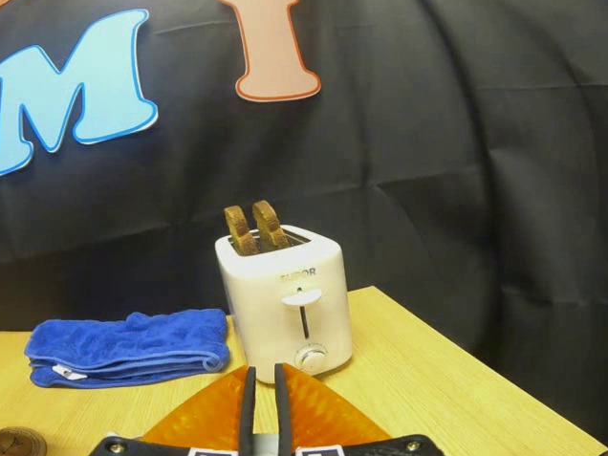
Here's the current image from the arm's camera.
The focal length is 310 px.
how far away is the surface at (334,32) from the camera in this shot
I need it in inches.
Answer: approximately 20.2 inches
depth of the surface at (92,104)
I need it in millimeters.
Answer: approximately 378 millimeters
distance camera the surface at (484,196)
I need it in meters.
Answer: approximately 0.478 meters
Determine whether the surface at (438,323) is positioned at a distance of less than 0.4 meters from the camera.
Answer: no
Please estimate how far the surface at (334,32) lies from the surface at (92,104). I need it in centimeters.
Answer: approximately 49.3 centimeters
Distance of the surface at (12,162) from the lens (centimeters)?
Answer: approximately 34.0 centimeters
